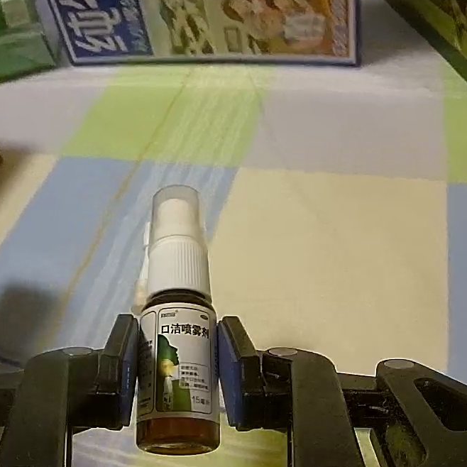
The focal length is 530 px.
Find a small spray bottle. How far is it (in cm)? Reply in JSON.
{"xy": [177, 416], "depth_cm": 10.9}
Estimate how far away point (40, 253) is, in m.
0.356
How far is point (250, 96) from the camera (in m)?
0.429
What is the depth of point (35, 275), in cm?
34.3
